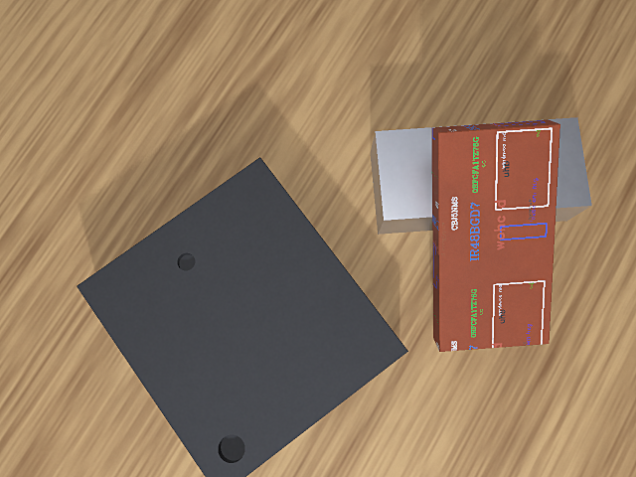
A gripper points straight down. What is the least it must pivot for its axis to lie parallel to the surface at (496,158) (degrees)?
60°.
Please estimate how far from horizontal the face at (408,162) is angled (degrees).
0°.
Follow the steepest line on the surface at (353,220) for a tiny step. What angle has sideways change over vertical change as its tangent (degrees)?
90°.
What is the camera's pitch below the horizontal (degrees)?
78°.
